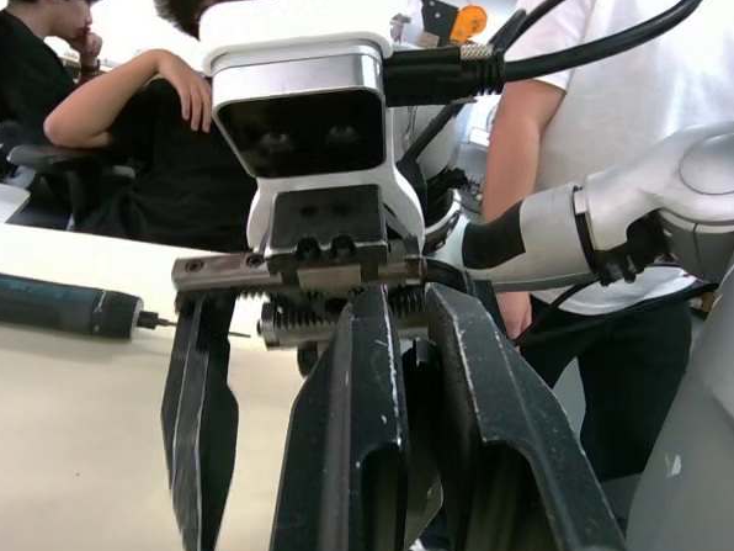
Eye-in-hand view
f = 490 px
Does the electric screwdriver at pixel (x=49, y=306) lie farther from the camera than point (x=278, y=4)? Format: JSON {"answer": true}
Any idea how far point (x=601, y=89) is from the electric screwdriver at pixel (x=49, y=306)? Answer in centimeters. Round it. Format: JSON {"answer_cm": 73}
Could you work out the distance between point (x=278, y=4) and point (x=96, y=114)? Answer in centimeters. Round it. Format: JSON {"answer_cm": 105}
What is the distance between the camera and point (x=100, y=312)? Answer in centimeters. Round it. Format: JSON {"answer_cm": 39}
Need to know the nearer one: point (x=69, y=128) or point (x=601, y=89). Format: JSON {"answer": "point (x=601, y=89)"}
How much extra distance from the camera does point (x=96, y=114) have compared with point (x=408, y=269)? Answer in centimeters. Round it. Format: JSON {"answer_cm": 84}
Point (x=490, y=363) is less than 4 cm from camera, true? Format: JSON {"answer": false}
